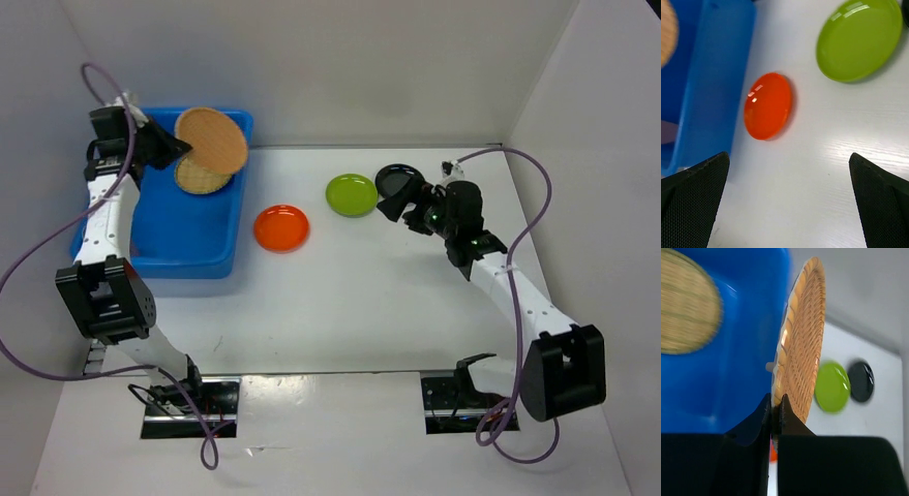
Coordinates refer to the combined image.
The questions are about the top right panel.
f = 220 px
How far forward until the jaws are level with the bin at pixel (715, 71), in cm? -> Estimated 33.2 cm.
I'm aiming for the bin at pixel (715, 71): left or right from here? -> That's left.
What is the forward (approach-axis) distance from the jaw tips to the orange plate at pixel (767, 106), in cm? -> 26.7 cm forward.
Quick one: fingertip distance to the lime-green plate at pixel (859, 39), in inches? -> The fingertips are 11.2 in from the lime-green plate at pixel (859, 39).
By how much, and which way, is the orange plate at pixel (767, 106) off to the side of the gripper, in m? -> Roughly 0.061 m to the left for the orange plate at pixel (767, 106).
